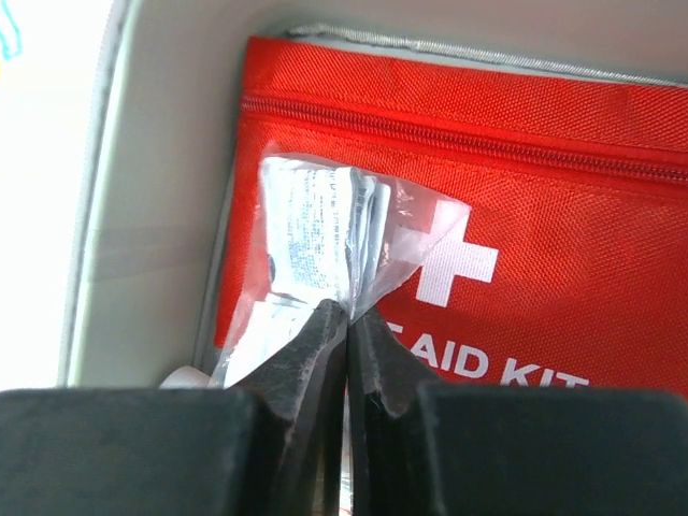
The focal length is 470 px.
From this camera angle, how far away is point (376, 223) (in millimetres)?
146

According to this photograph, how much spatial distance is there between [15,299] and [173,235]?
0.579ft

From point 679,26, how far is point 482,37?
0.057 meters

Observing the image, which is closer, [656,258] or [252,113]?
[656,258]

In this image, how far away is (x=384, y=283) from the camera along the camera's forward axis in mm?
148

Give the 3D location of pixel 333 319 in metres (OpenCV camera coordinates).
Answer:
(-0.003, 0.016, 0.123)

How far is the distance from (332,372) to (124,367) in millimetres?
120

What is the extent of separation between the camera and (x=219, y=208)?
0.205m

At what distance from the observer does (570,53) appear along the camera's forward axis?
0.477 ft

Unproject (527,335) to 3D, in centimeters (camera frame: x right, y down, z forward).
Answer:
(6.2, 2.6, 15.4)

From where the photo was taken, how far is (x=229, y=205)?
0.205 m

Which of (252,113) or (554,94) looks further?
(252,113)

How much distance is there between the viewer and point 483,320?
0.158 m

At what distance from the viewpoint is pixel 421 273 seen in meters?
0.162

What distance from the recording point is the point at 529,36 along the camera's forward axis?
14.2 cm

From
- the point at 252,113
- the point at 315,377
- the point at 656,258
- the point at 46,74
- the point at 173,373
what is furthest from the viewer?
the point at 46,74

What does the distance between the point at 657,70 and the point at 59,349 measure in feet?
0.711

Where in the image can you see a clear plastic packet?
[321,231]
